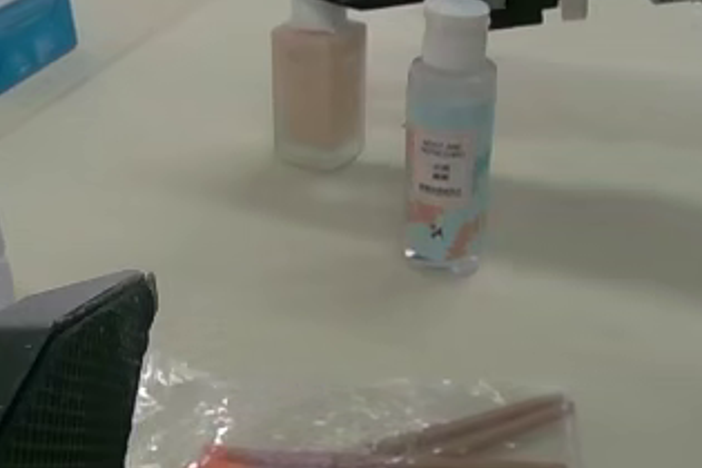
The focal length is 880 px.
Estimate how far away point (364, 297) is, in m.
0.323
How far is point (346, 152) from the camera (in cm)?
40.6
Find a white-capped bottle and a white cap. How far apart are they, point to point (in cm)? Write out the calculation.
White-capped bottle: pixel (451, 96), depth ≈ 30.7 cm
White cap: pixel (455, 21), depth ≈ 29.5 cm
Offset across the image ≈ 2.4 cm
Depth offset = 30.7 - 29.5 = 1.2 cm
Total distance = √(offset across the image² + depth offset²) = √(2.4² + 1.2²) = 2.7 cm
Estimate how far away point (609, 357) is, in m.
0.290
